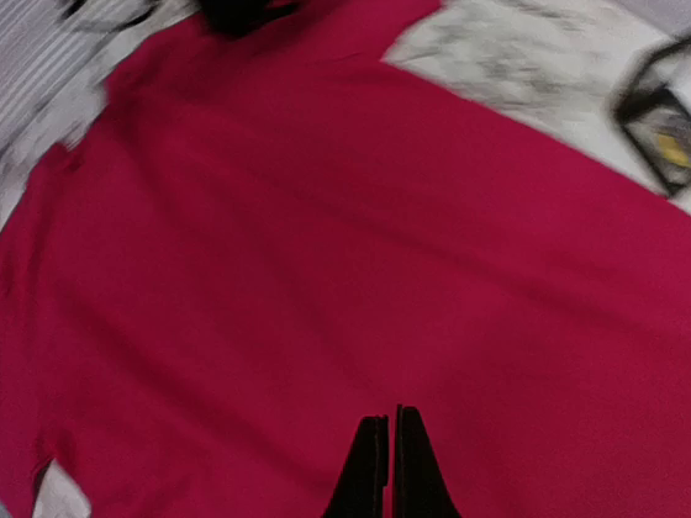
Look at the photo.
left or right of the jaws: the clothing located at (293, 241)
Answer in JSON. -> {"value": "left"}
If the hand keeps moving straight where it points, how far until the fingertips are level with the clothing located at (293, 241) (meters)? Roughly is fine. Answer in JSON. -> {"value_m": 0.18}
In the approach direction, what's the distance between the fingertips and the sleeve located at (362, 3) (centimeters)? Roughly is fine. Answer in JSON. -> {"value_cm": 35}
